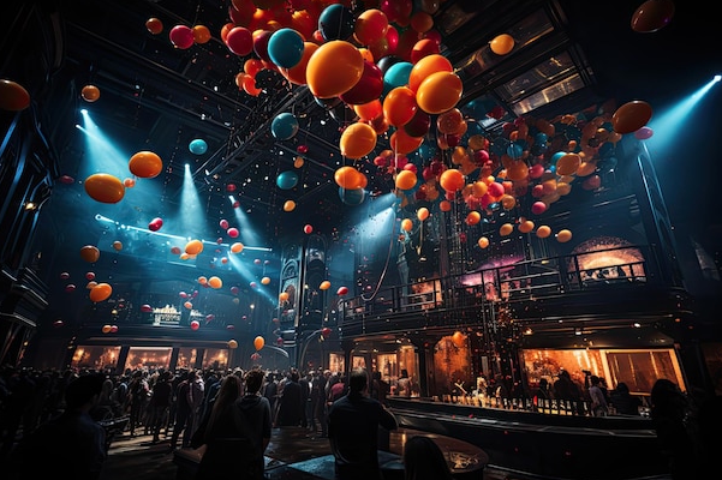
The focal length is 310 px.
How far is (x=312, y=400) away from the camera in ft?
29.7

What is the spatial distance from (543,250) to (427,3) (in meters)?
9.77

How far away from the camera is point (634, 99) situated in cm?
1026

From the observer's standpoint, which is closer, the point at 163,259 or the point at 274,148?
the point at 274,148

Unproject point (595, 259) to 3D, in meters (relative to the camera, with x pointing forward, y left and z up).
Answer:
(11.29, -8.60, -0.73)

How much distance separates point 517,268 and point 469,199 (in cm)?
535

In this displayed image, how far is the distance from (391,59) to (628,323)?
865 centimetres

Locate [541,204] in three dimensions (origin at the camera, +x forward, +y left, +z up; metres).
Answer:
(9.82, -5.75, 1.13)

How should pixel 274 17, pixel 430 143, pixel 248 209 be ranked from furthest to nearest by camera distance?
pixel 248 209, pixel 430 143, pixel 274 17

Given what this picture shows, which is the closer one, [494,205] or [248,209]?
[494,205]

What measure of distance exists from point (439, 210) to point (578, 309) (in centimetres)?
708

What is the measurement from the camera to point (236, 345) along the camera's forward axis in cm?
1875

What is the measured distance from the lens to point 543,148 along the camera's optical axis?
28.3 feet

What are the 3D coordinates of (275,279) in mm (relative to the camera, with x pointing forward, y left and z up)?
(22459, 6254, -2869)

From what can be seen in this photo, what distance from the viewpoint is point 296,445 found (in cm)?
566

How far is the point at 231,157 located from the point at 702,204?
17.4 metres

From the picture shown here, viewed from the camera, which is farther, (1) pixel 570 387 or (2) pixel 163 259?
(2) pixel 163 259

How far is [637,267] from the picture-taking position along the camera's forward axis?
10644 mm

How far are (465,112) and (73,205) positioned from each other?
19.2 metres

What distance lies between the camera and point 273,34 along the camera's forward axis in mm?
4119

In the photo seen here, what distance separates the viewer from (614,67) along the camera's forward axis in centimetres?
908

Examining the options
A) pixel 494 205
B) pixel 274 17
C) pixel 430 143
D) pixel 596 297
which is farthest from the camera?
pixel 494 205

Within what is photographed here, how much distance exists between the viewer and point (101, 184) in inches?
212
